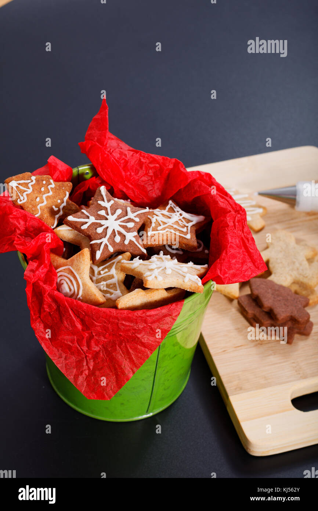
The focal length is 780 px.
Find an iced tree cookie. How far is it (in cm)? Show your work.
Position in the image: (42, 196)
Endpoints: (5, 180), (76, 212)
Size in the image = sqrt((76 - 5)^2 + (212 - 180)^2) = 78 px
Physical size: about 6.3 cm
Distance = focal length * physical size / size in the image = 780 * 6.3 / 78 = 63.0 cm
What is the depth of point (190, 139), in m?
0.958
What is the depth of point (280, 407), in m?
0.666
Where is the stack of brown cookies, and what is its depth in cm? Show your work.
Position in the image: (276, 310)
Endpoints: (243, 295), (311, 331)
Size in the image = sqrt((311 - 243)^2 + (331 - 295)^2) = 77 px
Physical size: about 7.0 cm
Distance = focal length * physical size / size in the image = 780 * 7.0 / 77 = 70.9 cm
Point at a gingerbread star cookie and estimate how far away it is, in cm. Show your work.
Position in the image: (166, 272)
Endpoints: (120, 265), (202, 276)
Size in the image = sqrt((202 - 120)^2 + (276 - 265)^2) = 83 px
Physical size: about 6.1 cm
Distance = focal length * physical size / size in the image = 780 * 6.1 / 83 = 57.3 cm
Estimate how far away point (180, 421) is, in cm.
68.8
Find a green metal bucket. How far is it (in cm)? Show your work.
Position in the image: (152, 371)
Endpoints: (122, 420), (210, 281)
Size in the image = sqrt((210 - 122)^2 + (420 - 281)^2) = 165 px
Physical size: about 13.7 cm
Distance = focal length * physical size / size in the image = 780 * 13.7 / 165 = 64.8 cm
